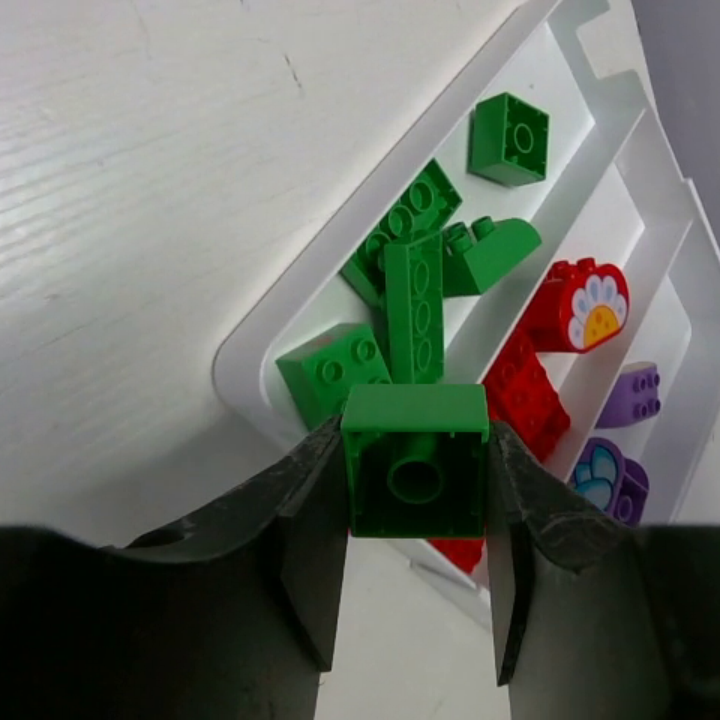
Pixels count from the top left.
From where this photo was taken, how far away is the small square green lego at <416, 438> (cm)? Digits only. 12.9
